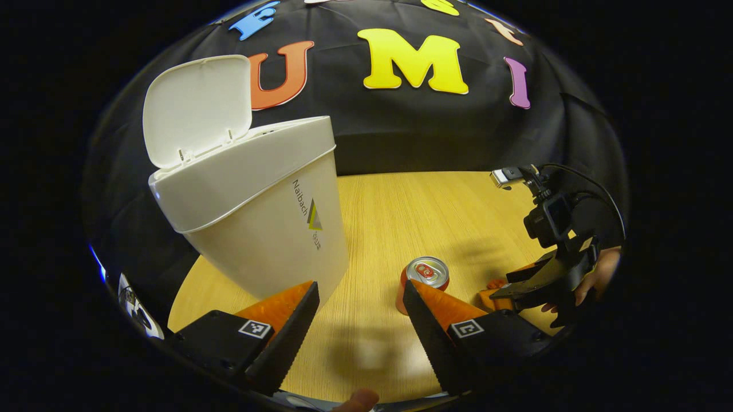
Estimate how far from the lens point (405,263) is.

It's roughly 32.4 cm from the lens.

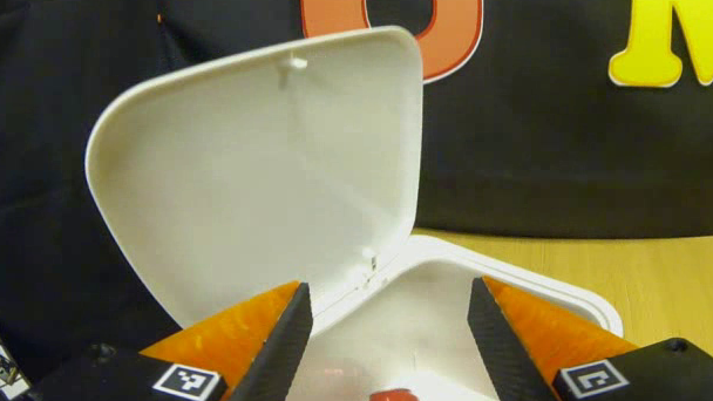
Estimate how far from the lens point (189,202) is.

It's roughly 13.9 cm from the lens.

